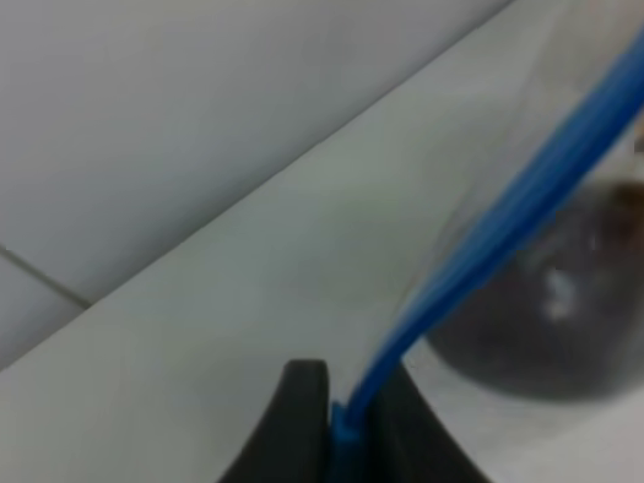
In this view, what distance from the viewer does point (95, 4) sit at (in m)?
0.292

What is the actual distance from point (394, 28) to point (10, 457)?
0.275m

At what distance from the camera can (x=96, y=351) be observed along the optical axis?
35.2 cm

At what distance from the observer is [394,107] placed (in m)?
0.369

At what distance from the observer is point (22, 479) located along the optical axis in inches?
12.91

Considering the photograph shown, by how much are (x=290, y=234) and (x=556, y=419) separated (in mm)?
140

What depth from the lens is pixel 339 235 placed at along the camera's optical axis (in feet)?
1.076

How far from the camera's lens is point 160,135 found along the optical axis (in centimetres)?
35.1

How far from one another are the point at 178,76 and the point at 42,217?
91 millimetres

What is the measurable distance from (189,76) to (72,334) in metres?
0.138

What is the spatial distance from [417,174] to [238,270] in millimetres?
92

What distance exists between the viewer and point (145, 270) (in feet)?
1.215

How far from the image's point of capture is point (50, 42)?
0.293 meters

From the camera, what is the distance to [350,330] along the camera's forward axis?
29.5cm

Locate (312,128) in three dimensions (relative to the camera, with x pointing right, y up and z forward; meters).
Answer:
(-0.005, 0.059, 0.387)

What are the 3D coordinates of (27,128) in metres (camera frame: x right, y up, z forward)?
(-0.123, 0.048, 0.313)

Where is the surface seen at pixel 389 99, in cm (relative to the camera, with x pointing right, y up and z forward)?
(3.4, 7.2, 37.8)

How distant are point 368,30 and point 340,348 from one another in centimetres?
17.3
